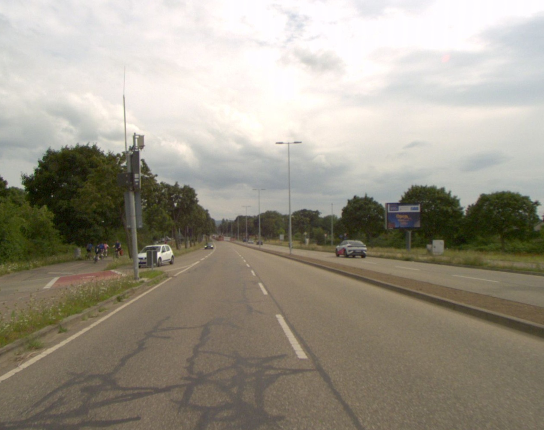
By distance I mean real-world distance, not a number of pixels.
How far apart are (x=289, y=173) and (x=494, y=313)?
28.5 meters

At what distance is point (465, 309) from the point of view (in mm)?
8781

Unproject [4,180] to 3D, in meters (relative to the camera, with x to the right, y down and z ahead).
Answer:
(-38.40, -4.87, 52.84)

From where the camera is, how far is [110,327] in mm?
7415

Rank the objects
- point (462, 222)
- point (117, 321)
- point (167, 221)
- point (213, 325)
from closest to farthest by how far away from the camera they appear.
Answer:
point (213, 325), point (117, 321), point (167, 221), point (462, 222)

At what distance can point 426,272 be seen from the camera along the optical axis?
70.1 feet

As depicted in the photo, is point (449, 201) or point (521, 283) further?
point (449, 201)

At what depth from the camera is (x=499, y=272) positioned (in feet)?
69.1

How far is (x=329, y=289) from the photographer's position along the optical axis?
13.6 metres

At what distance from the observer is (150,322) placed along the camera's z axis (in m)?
7.86

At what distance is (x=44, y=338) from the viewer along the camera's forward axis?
616 cm

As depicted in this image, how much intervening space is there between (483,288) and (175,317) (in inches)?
440

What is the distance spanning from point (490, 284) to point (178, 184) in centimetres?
4610

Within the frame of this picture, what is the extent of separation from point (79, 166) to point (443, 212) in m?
57.7

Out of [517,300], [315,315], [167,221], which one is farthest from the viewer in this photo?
[167,221]

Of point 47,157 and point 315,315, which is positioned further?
point 47,157

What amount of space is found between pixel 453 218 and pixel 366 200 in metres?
16.3

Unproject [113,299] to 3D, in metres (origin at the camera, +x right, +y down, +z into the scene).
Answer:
(-4.36, 2.30, 10.13)

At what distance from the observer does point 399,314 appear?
9.21m

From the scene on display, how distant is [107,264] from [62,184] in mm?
17180

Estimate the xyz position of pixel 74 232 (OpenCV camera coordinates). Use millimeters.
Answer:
(-20440, 1807, 38429)

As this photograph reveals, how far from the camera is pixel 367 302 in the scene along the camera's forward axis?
35.4ft

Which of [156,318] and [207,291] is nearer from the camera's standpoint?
[156,318]
